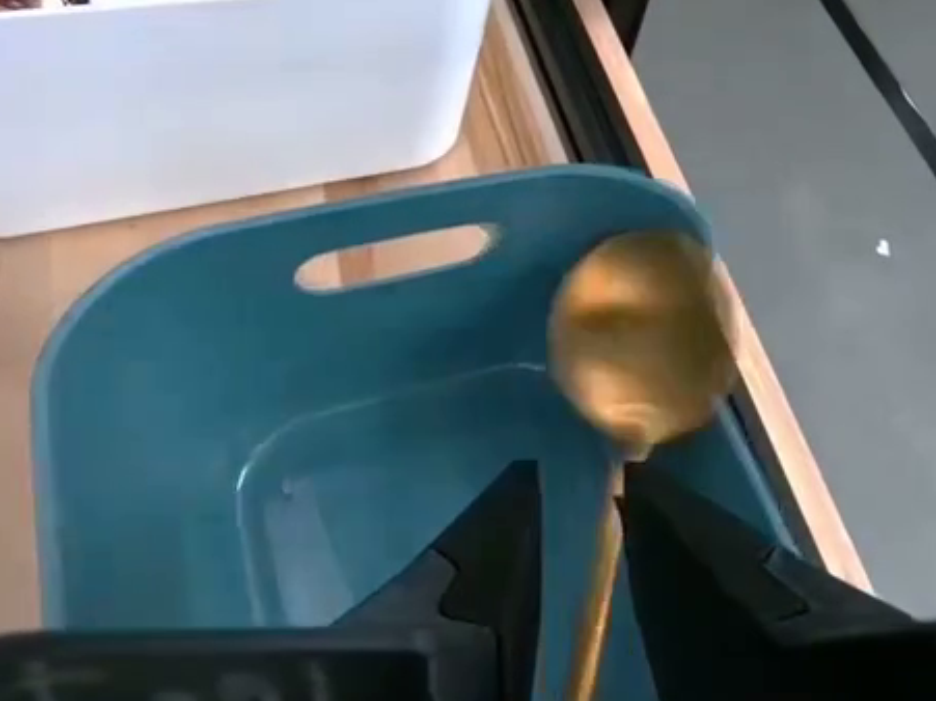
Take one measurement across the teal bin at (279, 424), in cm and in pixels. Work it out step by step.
Real size ≈ 14.4 cm
Opposite edges: (55, 332), (609, 461)
Apparent size = sqrt((609 - 55)^2 + (461 - 332)^2) = 569 px
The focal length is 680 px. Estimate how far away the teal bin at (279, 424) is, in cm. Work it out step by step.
Distance from the camera = focal length * real size / apparent size = 680 * 14.4 / 569 = 17.2 cm
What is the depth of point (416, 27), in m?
0.20
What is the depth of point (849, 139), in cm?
153.8
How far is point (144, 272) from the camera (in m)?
0.13
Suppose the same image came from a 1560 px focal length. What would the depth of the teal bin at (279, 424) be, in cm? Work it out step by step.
Distance from the camera = focal length * real size / apparent size = 1560 * 14.4 / 569 = 39.5 cm
